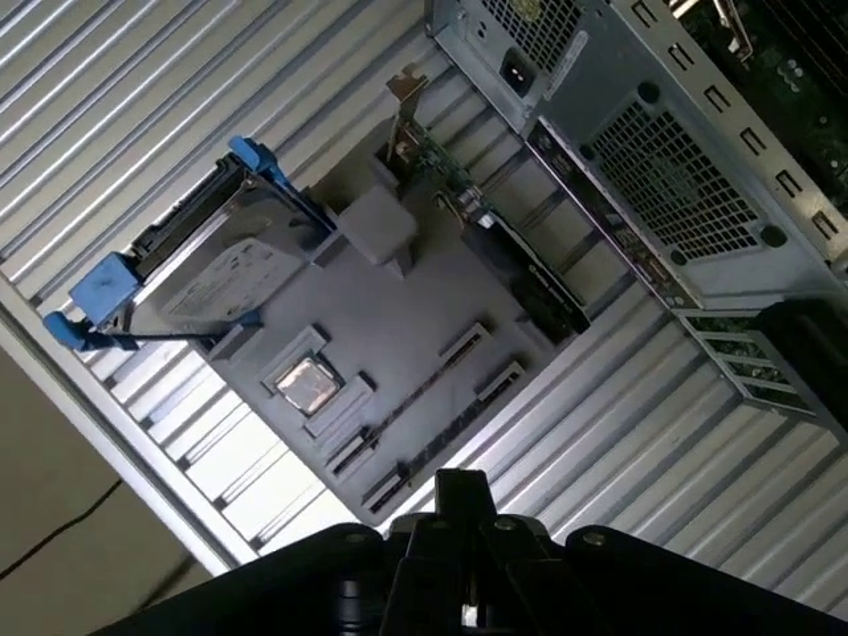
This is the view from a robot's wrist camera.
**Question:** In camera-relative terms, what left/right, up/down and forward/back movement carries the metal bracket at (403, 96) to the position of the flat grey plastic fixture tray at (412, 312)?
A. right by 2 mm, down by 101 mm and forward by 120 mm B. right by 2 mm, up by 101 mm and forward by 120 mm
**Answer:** A. right by 2 mm, down by 101 mm and forward by 120 mm

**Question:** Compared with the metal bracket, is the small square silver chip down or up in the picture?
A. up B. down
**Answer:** B. down

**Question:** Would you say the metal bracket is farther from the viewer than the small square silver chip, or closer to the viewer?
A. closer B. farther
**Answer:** A. closer

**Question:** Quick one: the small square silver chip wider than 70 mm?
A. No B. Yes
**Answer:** A. No

